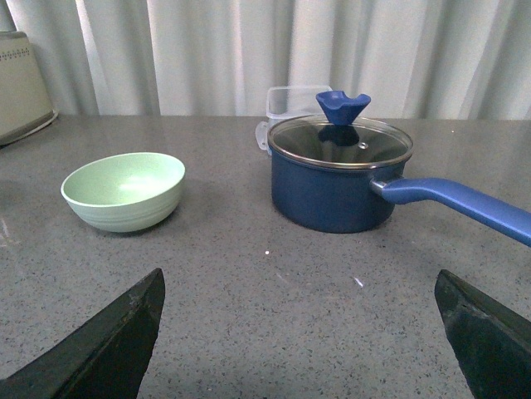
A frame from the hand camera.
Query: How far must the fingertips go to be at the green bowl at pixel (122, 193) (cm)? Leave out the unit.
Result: 38.8
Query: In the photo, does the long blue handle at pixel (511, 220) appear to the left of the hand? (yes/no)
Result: no
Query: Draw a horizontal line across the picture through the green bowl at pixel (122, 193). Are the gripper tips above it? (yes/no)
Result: no
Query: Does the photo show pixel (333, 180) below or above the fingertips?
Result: above
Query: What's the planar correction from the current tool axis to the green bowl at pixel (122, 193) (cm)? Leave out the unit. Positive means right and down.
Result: (-19.8, 13.5)
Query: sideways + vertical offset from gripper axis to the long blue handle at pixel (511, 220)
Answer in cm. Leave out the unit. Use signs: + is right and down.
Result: (16.9, 5.9)
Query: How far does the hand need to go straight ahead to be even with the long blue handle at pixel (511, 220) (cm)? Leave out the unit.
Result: 12.3
